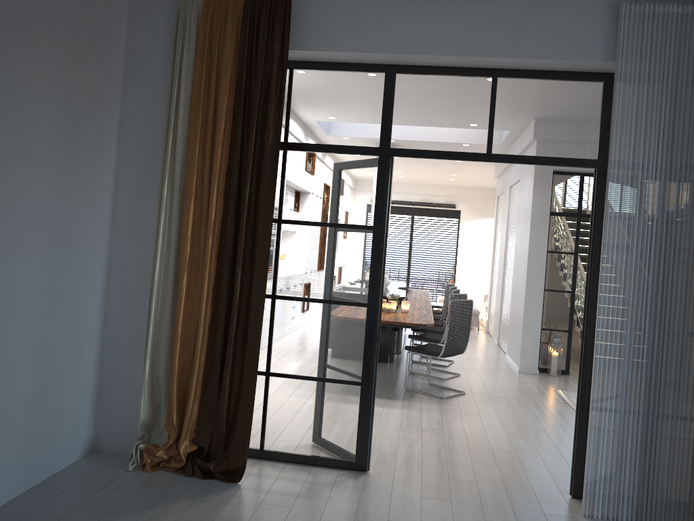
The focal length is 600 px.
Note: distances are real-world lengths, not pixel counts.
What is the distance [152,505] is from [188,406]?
24.5 inches

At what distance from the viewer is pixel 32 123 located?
3.13m

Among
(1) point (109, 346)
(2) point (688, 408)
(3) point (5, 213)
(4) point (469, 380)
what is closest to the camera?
(3) point (5, 213)

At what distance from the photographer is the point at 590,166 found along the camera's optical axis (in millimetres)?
3814

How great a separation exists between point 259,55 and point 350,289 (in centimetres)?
160

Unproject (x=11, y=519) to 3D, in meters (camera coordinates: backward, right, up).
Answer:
(-2.98, -1.66, -1.36)

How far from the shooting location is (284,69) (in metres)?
3.72

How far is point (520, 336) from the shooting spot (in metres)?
8.04

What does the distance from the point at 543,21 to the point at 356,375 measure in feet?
8.28

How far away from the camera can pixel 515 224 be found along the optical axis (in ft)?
30.9

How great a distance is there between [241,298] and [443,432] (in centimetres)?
228

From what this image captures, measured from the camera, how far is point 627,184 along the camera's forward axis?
11.7ft

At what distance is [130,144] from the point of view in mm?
3983

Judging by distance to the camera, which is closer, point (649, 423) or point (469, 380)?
point (649, 423)

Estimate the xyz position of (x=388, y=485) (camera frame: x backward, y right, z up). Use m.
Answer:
(-3.78, 0.26, -1.51)

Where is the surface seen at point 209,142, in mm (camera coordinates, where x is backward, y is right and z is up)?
(-3829, -879, 649)

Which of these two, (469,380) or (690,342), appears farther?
(469,380)

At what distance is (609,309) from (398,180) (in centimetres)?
1275

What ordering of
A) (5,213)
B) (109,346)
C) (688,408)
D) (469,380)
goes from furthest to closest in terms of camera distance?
1. (469,380)
2. (109,346)
3. (688,408)
4. (5,213)

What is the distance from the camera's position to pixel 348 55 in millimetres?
3876

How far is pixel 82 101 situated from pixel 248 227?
1.22 meters

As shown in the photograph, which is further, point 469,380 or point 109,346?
point 469,380

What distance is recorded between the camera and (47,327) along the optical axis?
11.1 ft
